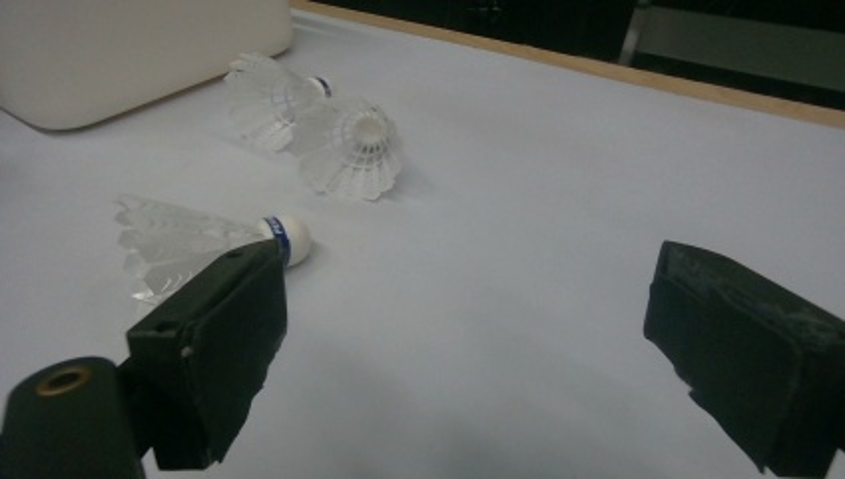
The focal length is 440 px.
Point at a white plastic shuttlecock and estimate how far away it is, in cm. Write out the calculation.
Position in the image: (272, 92)
Edges: (238, 126), (289, 70)
Size in pixels = √((289 − 238)² + (126 − 70)²) = 76 px
True size ≈ 5.5 cm
Distance from the camera = focal length × true size / size in pixels = 440 × 5.5 / 76 = 31.8 cm
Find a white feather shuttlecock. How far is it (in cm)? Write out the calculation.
Position in the image: (343, 132)
Edges: (293, 148), (399, 148)
Size in pixels = 399 − 293 = 106 px
True size ≈ 6.3 cm
Distance from the camera = focal length × true size / size in pixels = 440 × 6.3 / 106 = 26.2 cm
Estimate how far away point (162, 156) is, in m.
0.298
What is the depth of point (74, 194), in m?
0.265
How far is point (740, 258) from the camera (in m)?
0.234
